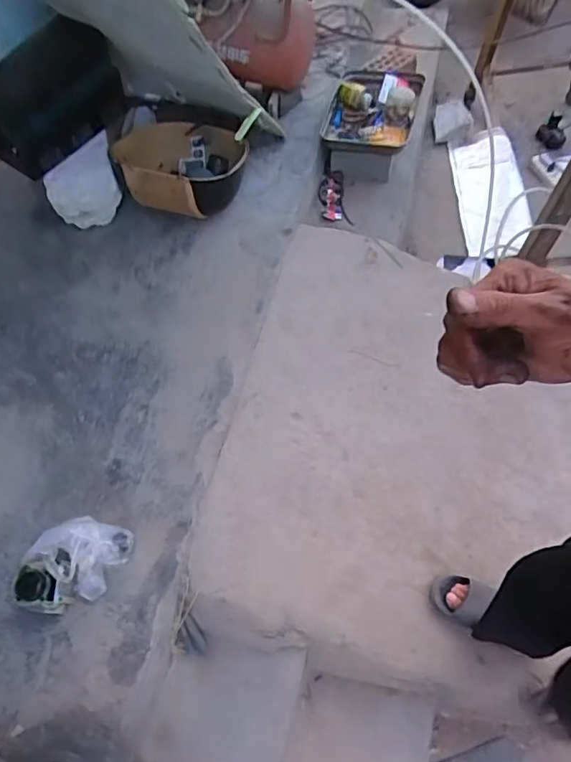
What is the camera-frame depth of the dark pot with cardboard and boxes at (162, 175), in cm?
135.2
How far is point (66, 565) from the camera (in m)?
0.955
